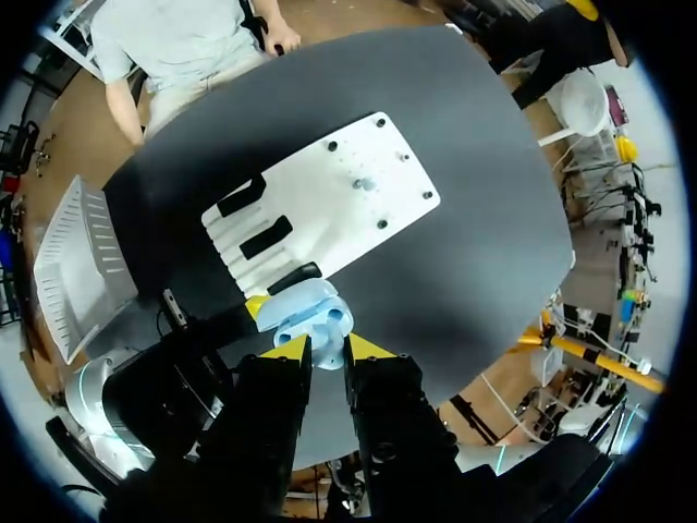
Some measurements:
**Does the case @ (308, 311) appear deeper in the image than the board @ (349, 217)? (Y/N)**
N

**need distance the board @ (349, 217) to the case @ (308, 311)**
~0.185 meters

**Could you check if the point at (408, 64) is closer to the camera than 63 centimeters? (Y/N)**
Y

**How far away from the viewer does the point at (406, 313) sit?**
~0.311 meters

